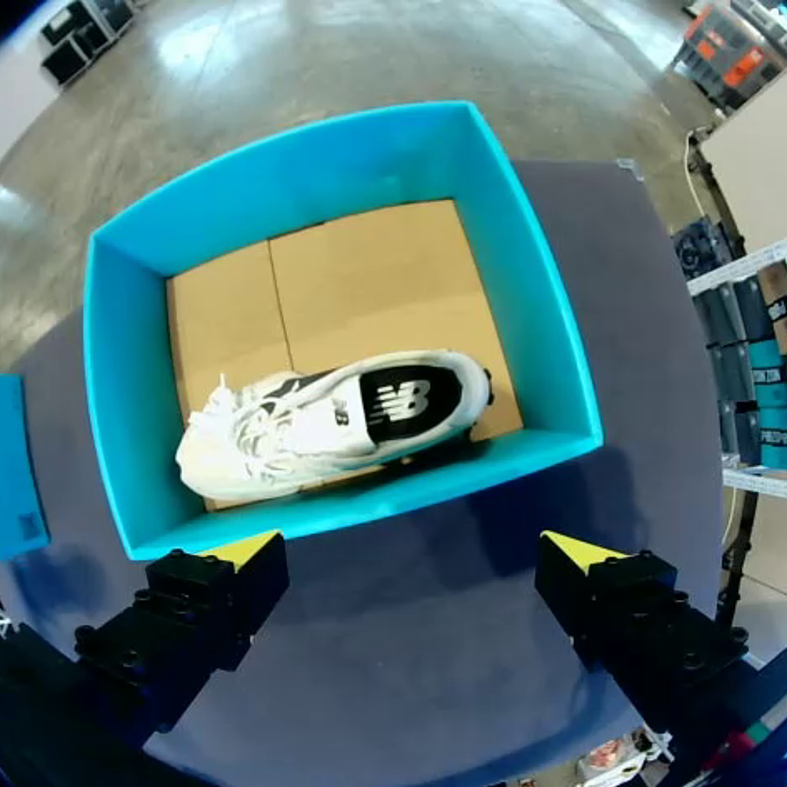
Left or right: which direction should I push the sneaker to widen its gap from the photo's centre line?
left
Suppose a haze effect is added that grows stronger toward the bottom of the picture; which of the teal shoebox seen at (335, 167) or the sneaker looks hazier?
the sneaker
